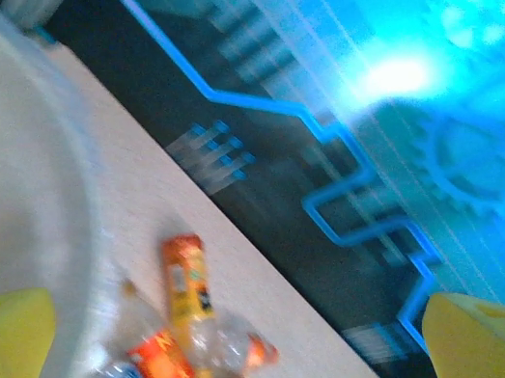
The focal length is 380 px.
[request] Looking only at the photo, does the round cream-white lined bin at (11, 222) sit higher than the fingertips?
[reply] Yes.
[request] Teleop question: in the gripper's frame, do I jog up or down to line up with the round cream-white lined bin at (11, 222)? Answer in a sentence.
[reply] To aim directly at the round cream-white lined bin at (11, 222), the end effector must shift, in its own frame, down.
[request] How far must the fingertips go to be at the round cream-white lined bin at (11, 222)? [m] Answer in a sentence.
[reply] From the end effector fingertips to the round cream-white lined bin it is 0.178 meters.
